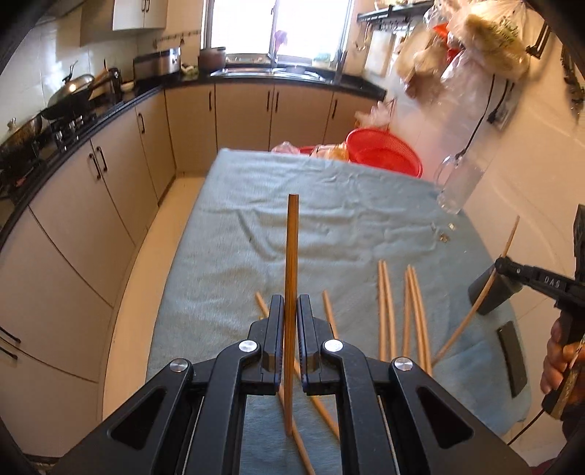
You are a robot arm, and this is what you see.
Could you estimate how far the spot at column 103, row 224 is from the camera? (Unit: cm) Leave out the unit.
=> 74.5
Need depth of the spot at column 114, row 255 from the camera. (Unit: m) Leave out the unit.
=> 0.853
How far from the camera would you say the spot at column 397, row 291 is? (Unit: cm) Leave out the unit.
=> 32.3
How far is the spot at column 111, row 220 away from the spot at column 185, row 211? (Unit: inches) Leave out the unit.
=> 23.4
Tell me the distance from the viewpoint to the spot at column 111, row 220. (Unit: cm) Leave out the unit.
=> 81.0
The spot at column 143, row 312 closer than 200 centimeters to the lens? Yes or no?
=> Yes.
